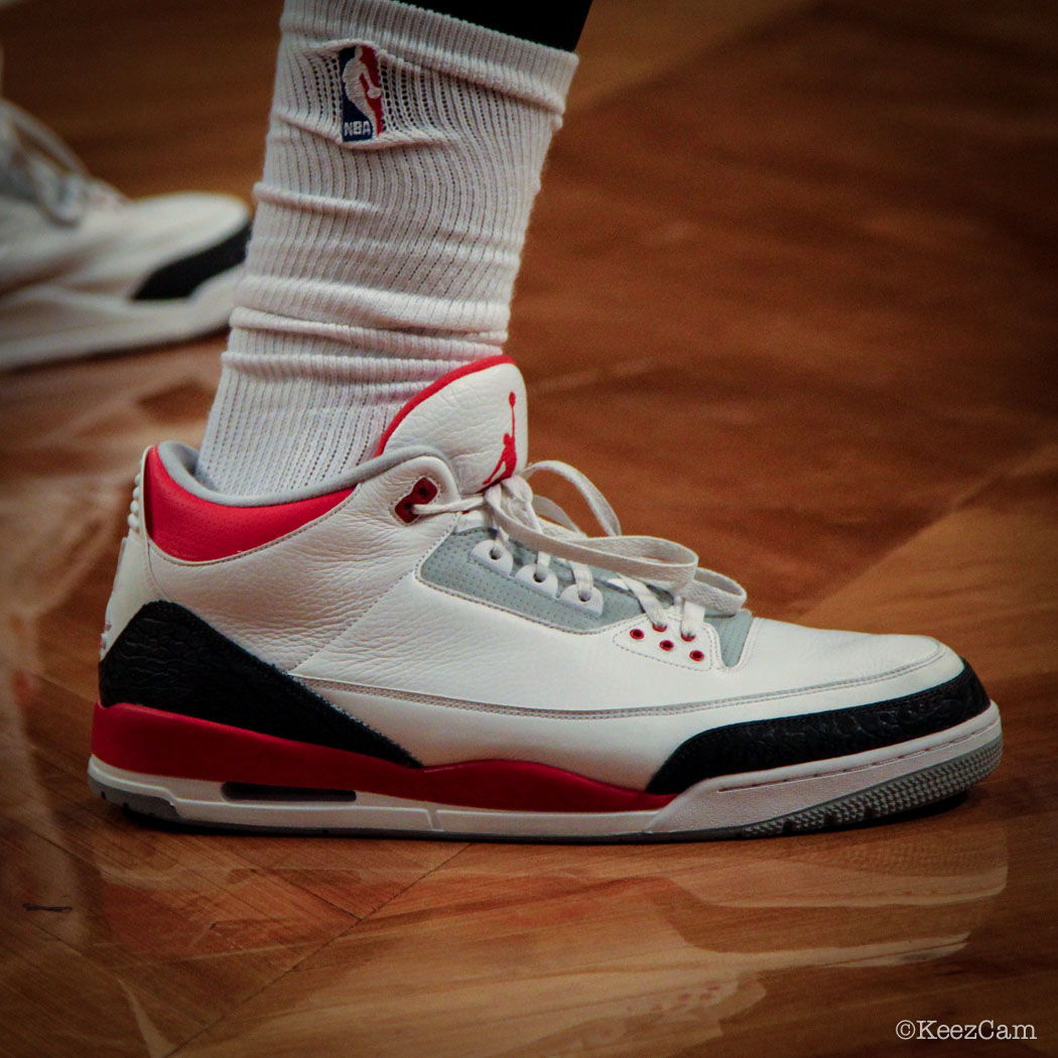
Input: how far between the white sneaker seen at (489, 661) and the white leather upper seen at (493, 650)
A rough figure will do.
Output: 4 mm.
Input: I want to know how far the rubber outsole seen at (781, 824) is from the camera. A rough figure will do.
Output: 698 mm.
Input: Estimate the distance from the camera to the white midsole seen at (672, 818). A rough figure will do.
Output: 700 mm.
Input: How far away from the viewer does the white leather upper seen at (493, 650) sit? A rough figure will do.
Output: 695 mm.
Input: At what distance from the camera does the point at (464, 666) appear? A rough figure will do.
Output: 694 mm.
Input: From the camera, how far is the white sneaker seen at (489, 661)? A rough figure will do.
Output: 695 mm.
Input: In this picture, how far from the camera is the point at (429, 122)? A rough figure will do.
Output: 675 mm.
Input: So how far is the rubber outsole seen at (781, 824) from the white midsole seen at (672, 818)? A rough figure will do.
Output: 39 mm.
